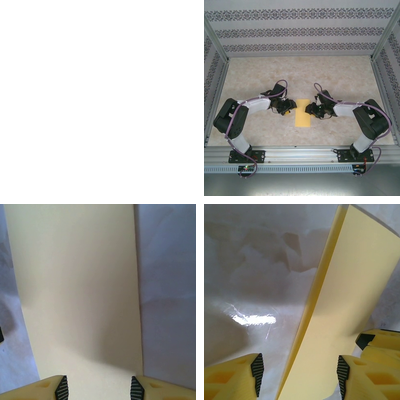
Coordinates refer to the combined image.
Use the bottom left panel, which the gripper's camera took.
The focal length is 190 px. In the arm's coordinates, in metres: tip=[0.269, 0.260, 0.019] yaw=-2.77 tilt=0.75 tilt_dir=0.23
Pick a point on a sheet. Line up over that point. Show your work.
Sheet: at (75, 281)
Spot straight below the gripper: (114, 374)
Offset right in the image ≈ -0.026 m
Offset up in the image ≈ 0.046 m
Image right, in the arm's axes = (cos(yaw), sin(yaw)) = (cos(-2.77), sin(-2.77)) = (-0.932, -0.363)
Image up, in the arm's axes = (-sin(yaw), cos(yaw)) = (0.363, -0.932)
Move = offset right × image right + offset up × image up = -0.026 × (-0.932, -0.363) + 0.046 × (0.363, -0.932) = (0.041, -0.033) m
New position = tip + move = (0.269, 0.260) + (0.041, -0.033) = (0.310, 0.227) m
Distance to move = √(0.041² + (-0.033)²) = 0.053 m
Already lined up (within 0.02 m)? 0.053 ≥ 0.02, so no
